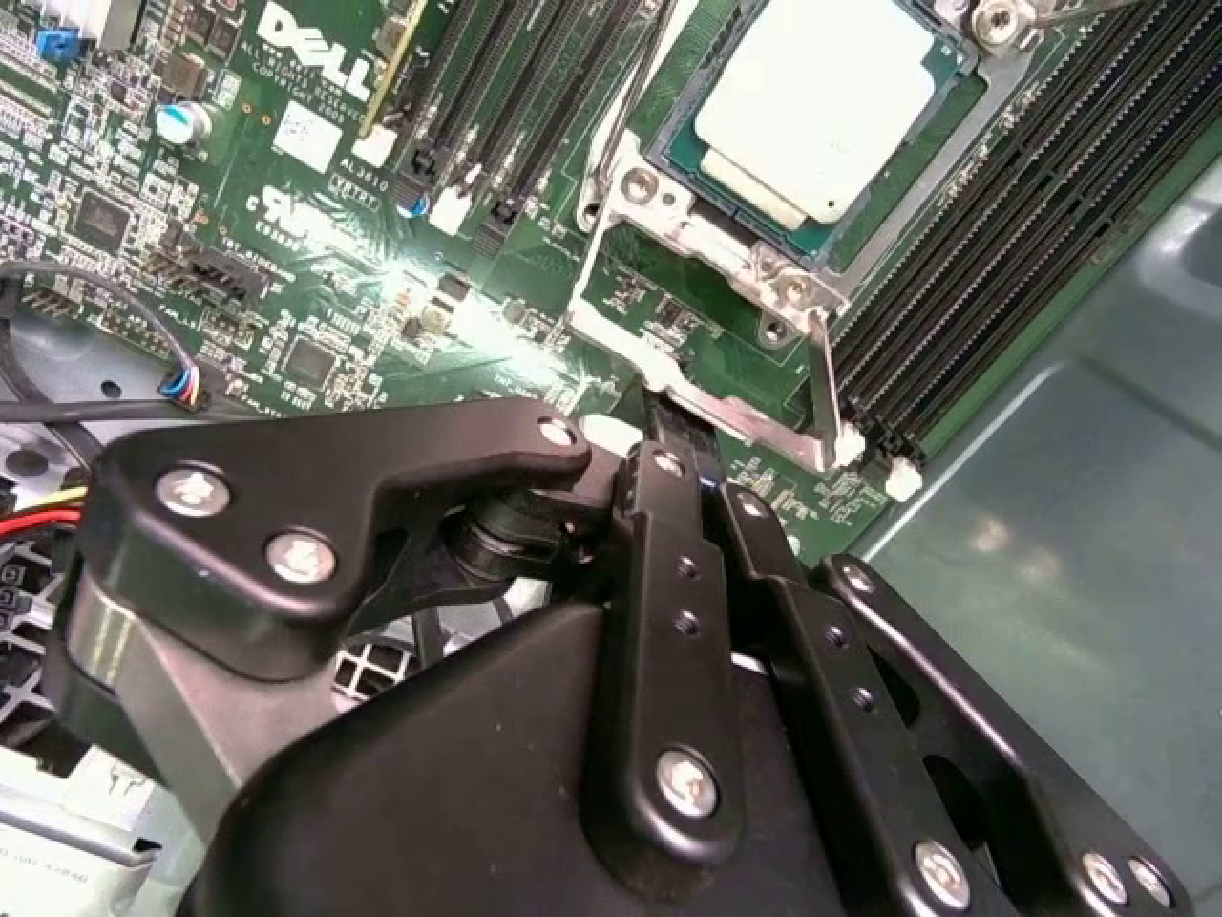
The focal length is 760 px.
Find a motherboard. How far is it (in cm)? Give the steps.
Pixel: (799, 218)
Opposite edges: (113, 280), (1096, 280)
Size in pixels = 1096 - 113 = 983 px
True size ~ 25.2 cm
Distance = focal length * true size / size in pixels = 760 * 25.2 / 983 = 19.5 cm
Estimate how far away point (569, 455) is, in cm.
11.5
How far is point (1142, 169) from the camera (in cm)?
17.9
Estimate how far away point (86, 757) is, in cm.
17.6
